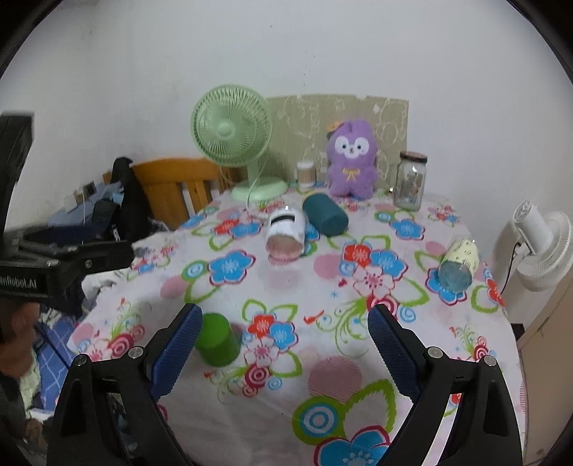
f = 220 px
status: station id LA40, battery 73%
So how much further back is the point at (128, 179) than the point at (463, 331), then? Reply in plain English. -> Around 569 millimeters deeper.
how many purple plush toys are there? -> there's one purple plush toy.
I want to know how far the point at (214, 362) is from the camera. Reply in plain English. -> Approximately 219 millimeters.
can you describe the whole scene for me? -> a table with a colourful floral cloth stands in a room with pale walls, and a few cylindrical items are scattered across it. a green fan, a purple plush toy and a jar with a lid sit towards the back. dark gripper fingers reach in from the bottom of the view, and there's a wooden chair behind the table on the left.
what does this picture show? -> it shows a robot gripper's view of a flowery tablecloth with various household items on it.
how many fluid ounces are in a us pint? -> there are 16 us fluid ounces in a us pint.
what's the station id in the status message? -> the station id is LA40.
